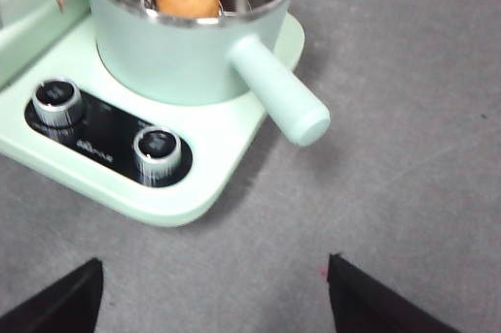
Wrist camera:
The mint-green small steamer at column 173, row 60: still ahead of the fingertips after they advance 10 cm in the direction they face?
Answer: Yes.
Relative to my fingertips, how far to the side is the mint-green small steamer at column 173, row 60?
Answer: I'd say 3.0 cm to the left.
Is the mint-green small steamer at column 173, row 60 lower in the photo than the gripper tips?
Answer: No.
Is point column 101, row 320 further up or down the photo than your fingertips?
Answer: Point column 101, row 320 is further down in the photo.
